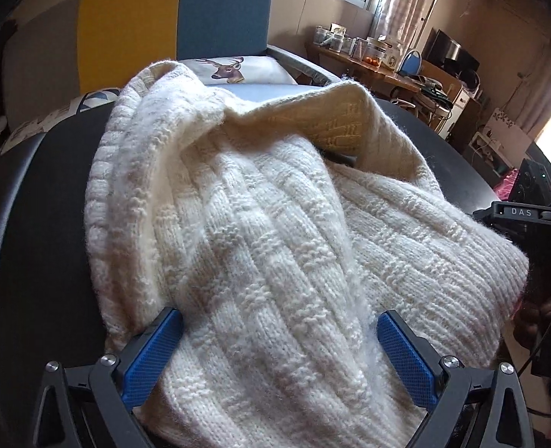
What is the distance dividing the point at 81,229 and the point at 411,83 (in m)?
1.68

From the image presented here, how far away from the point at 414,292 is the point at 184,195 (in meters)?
0.14

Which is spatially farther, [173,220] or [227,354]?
[173,220]

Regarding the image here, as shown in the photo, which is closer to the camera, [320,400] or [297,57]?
[320,400]

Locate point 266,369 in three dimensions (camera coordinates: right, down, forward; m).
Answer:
(-0.004, 0.058, 0.081)

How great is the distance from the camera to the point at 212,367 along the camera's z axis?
8.8 centimetres

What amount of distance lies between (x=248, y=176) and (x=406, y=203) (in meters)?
0.11

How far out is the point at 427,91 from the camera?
1202 millimetres

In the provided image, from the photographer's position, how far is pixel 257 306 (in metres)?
0.09

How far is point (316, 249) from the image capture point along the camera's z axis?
101mm

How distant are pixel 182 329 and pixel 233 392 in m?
0.04

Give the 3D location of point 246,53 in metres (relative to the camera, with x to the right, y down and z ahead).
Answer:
(-0.122, -0.714, 0.786)

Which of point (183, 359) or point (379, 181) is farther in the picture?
point (379, 181)

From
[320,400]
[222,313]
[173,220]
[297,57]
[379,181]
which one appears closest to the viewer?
[320,400]

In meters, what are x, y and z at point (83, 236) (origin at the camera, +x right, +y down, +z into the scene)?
(-0.155, 0.006, 0.142)

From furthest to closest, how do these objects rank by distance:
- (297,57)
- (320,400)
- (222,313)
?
(297,57), (222,313), (320,400)

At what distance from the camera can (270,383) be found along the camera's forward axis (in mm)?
79

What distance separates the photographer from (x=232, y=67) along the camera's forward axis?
2.155 ft

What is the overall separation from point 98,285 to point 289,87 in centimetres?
47.2

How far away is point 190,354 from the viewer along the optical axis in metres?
0.09

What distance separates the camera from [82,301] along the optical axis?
11.3cm

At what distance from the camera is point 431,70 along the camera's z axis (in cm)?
137.9

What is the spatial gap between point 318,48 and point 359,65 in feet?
1.06
